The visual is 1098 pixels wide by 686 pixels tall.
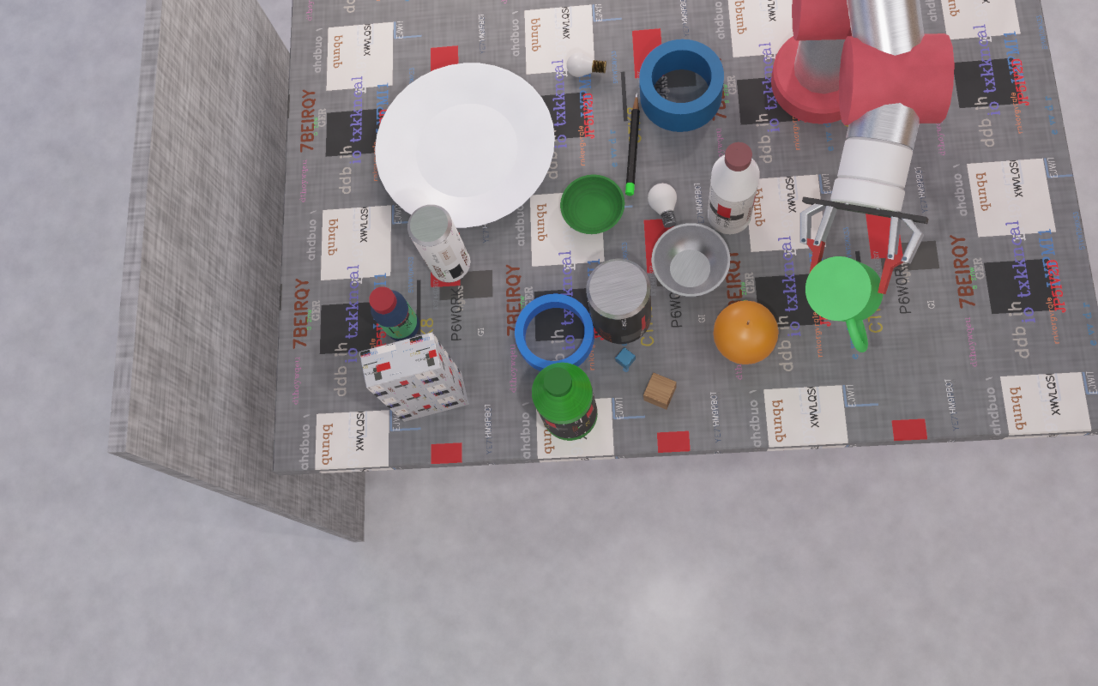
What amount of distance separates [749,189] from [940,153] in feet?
0.966

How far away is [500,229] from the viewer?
138.0cm

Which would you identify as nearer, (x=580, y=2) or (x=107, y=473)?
(x=580, y=2)

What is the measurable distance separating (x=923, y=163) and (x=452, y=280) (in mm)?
613

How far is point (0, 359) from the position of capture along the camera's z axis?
2.197 metres

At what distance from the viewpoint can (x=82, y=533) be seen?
6.809 feet

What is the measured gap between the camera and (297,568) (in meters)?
2.014

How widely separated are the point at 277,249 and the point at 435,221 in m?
0.476

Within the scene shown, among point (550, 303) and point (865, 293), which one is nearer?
point (865, 293)

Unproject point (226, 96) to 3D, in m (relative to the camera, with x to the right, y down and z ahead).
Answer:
(-0.441, -0.337, 1.458)

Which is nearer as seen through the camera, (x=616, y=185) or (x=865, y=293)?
(x=865, y=293)

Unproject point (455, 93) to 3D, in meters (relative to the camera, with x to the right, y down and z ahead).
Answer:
(-0.126, -0.334, 1.432)

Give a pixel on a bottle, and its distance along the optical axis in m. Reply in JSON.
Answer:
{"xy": [565, 400], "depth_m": 1.166}

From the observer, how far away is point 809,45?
127.1 cm

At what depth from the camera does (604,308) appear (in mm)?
1220

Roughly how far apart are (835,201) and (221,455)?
81.8 centimetres

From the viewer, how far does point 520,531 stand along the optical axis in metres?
1.991

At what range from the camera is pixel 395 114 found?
1421mm

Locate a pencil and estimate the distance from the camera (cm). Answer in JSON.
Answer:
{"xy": [632, 148], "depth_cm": 138.1}
